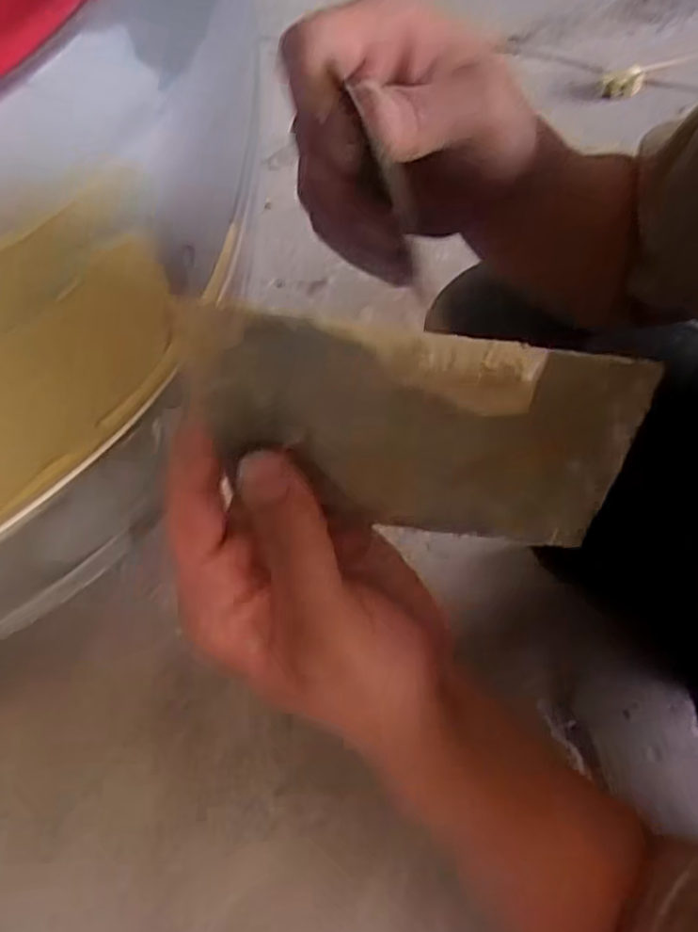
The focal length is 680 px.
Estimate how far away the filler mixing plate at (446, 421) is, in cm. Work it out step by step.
Edge pixels: (176, 359), (642, 424)
Physical size ≈ 14.7 cm
Apparent size = √((642 - 176)² + (424 - 359)²) = 471 px
Distance = focal length × physical size / apparent size = 680 × 14.7 / 471 = 21.2 cm
